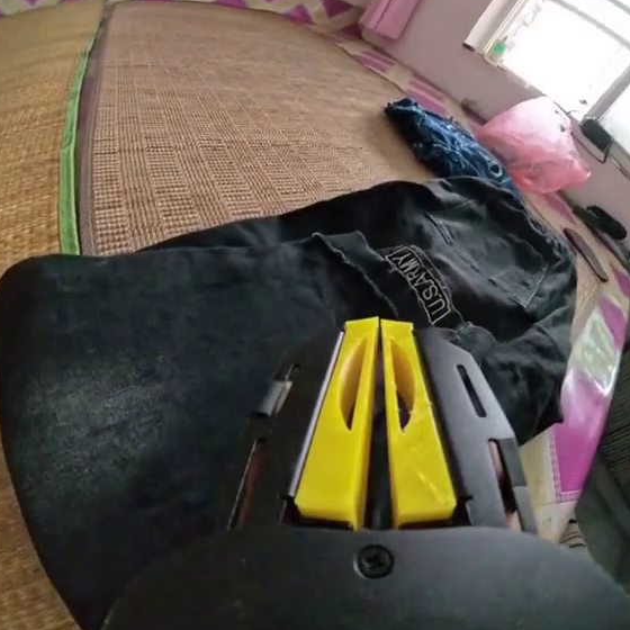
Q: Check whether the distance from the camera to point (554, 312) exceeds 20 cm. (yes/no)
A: yes
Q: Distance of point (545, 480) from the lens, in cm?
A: approximately 29.8 cm
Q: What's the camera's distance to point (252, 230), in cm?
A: approximately 33.1 cm
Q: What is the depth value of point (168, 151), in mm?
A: approximately 380 mm
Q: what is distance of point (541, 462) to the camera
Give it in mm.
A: approximately 311 mm
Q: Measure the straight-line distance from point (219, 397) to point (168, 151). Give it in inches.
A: approximately 13.5 in
